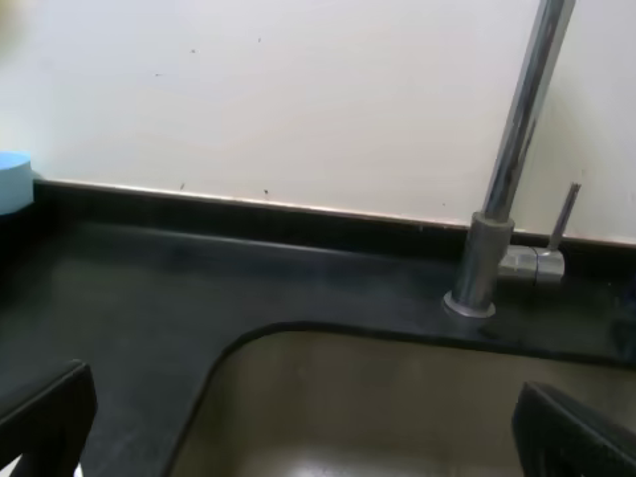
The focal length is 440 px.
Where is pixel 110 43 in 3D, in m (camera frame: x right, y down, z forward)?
(-0.218, -0.206, 0.449)

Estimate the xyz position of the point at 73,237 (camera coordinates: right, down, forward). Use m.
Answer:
(-0.282, -0.001, 0.490)

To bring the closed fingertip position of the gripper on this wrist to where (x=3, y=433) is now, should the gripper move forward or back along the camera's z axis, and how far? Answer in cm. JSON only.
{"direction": "back", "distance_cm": 3.1}

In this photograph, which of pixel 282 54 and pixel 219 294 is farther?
pixel 282 54

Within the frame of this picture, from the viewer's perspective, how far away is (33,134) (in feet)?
1.626

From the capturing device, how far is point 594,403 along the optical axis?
366 mm

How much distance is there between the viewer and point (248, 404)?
0.348 meters

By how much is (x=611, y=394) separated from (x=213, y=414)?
0.329 meters

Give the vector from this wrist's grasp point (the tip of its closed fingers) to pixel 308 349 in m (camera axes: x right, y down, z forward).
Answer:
(-0.006, 0.065, 0.277)

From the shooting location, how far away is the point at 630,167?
48.1 centimetres

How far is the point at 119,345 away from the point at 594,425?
13.21 inches

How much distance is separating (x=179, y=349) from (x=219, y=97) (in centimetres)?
27.1

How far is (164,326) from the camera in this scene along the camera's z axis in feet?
1.187

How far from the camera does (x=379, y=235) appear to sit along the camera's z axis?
1.645ft

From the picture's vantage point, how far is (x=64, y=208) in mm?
515

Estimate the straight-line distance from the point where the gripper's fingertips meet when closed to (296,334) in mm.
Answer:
284

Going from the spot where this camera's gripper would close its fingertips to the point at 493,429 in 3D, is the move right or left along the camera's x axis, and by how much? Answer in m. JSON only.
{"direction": "right", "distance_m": 0.154}

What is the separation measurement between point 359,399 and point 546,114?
35.0cm

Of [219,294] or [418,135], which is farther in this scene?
[418,135]

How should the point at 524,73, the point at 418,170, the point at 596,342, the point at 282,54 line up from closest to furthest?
the point at 524,73
the point at 596,342
the point at 282,54
the point at 418,170

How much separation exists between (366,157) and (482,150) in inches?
4.93

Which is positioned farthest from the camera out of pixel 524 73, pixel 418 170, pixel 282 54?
pixel 418 170

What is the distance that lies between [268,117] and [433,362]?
0.300 metres

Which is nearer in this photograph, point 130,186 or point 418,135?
point 418,135

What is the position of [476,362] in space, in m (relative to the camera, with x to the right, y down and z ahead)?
(0.138, 0.108, 0.380)

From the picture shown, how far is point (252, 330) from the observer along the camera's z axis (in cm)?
36.9

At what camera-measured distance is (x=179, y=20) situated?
437 mm
